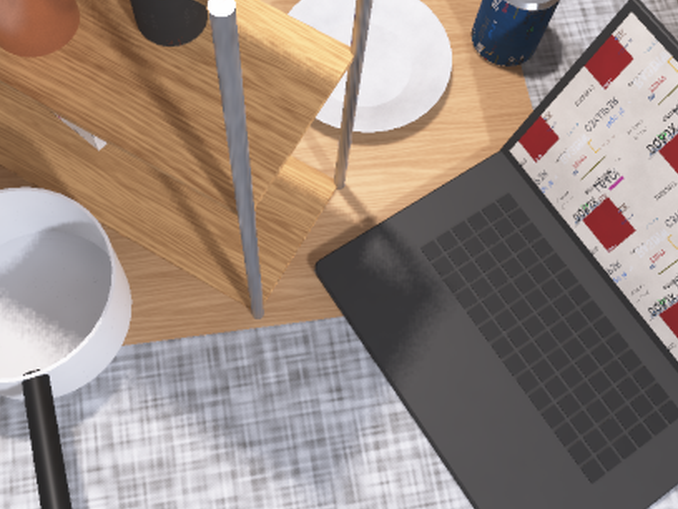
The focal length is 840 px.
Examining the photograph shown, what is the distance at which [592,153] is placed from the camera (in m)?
0.777

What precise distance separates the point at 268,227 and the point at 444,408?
24.1 cm

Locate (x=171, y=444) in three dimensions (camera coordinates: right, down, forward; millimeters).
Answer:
(-149, 169, 757)

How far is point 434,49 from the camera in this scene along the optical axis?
35.16 inches

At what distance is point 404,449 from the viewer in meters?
0.767

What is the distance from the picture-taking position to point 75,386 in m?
0.758

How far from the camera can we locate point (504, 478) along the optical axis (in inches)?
29.59

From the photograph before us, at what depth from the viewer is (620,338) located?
800 millimetres

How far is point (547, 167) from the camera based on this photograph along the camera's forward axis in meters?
0.822

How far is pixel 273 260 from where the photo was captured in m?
0.813

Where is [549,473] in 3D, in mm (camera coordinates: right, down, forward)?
(187, 194, 755)

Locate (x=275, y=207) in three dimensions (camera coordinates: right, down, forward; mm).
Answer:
(-63, -47, 831)

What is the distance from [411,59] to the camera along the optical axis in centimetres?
90.1

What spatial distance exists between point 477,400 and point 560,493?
0.106 m
